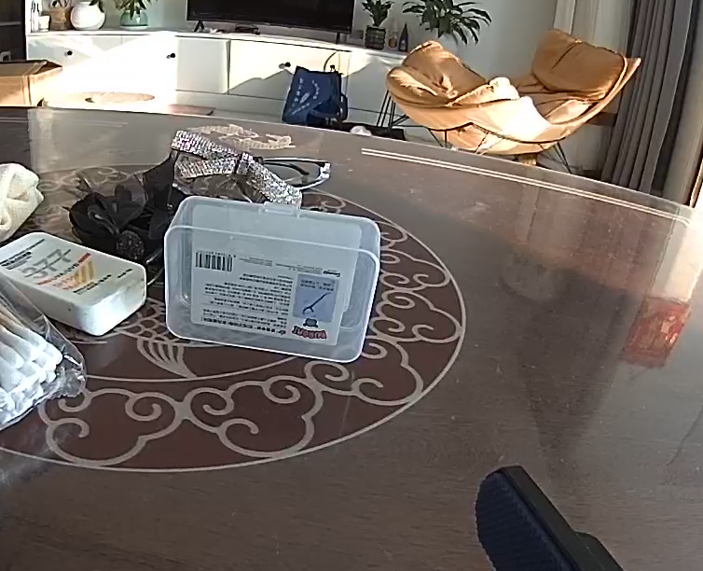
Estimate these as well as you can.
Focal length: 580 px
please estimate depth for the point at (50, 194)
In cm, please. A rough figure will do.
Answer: 38 centimetres
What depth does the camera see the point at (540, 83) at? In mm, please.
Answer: 2158 millimetres
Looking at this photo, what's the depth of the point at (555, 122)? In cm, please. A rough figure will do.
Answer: 187 centimetres
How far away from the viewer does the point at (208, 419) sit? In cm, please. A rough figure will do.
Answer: 22 centimetres
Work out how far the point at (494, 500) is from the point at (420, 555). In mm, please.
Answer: 88 millimetres
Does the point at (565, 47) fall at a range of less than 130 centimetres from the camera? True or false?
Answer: false
